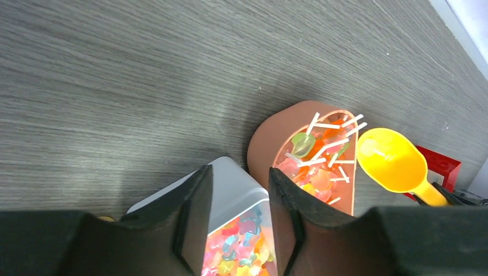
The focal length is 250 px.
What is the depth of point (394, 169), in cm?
32.4
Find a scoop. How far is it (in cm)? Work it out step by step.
Location: (392, 161)
Edges: (388, 190), (419, 151)
Span in the image = sqrt((419 - 388)^2 + (190 - 151)^2) = 50 px
Real span ≈ 6.0 cm
Depth = focal length * real span / span in the image = 250 * 6.0 / 50 = 30.0 cm
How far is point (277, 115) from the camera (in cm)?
21.2
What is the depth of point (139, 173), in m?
0.182
